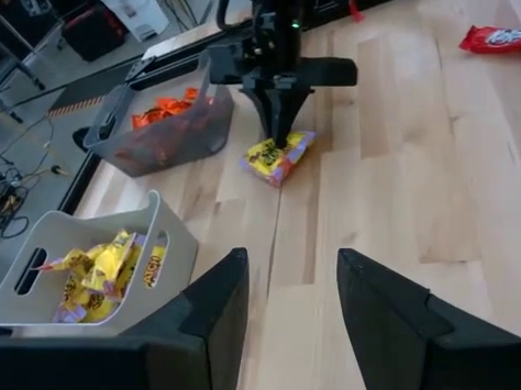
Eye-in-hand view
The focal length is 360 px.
In the hand cam, gripper up or down to aim squarely at the red packet at (513, 41)? -> up
I need to center on the red packet at (513, 41). Shift left or right? -> right
Tell me the along-axis distance from the gripper's tips to the red packet at (513, 41). I need it in millimeters. Just the number. -> 287
